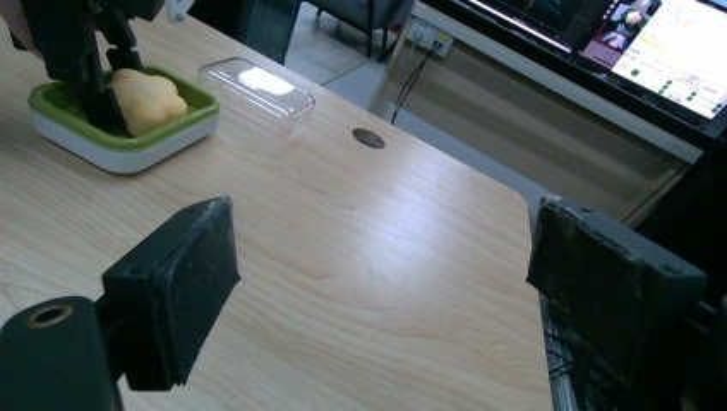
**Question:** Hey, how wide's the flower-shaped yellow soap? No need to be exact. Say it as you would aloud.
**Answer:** five centimetres

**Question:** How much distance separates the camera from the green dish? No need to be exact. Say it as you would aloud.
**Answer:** twenty-eight centimetres

